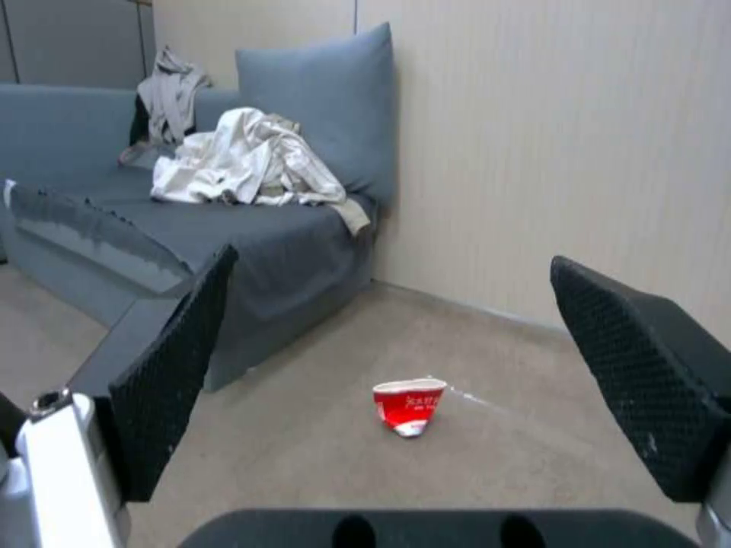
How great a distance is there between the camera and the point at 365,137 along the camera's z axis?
1218 mm

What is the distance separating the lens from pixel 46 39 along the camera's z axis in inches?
60.30

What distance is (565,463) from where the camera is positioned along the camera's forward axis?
2.356ft

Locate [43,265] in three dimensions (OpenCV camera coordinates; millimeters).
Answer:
(-1167, -38, 1327)

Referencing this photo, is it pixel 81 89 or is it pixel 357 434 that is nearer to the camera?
pixel 357 434

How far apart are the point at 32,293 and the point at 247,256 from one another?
1.042 metres

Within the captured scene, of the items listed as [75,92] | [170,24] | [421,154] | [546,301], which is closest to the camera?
[546,301]

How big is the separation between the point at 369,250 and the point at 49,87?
1.368m

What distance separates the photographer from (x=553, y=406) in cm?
85.5

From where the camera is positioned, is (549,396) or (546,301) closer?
(549,396)

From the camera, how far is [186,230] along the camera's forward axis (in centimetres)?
87.4

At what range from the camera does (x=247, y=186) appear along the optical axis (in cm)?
109.4

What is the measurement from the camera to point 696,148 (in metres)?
0.895

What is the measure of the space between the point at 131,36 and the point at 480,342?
1.919 metres

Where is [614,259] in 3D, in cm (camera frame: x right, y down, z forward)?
(69.3, -4.1, 102.8)

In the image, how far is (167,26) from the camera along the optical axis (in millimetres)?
1794

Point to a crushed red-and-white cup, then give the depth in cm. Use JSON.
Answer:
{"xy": [410, 406], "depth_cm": 76.9}

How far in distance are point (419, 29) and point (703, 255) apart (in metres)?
0.912
